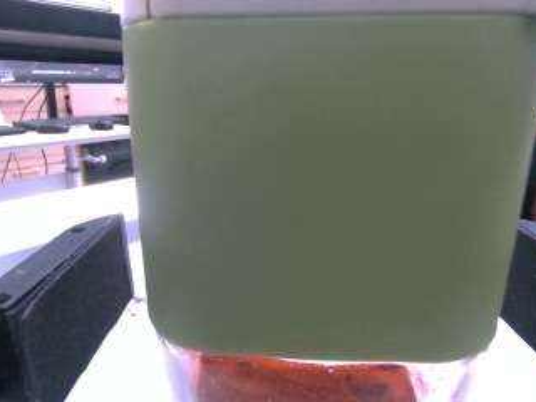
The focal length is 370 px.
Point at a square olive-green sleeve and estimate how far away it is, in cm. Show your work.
Location: (334, 183)
Opposite edges: (139, 188), (523, 188)
Span in the image = 523 - 139 = 384 px
Actual span ~ 5.1 cm
Depth = focal length * actual span / span in the image = 370 * 5.1 / 384 = 4.9 cm
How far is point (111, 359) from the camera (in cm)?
15.7
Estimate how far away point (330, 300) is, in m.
0.05
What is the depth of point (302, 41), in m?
0.04
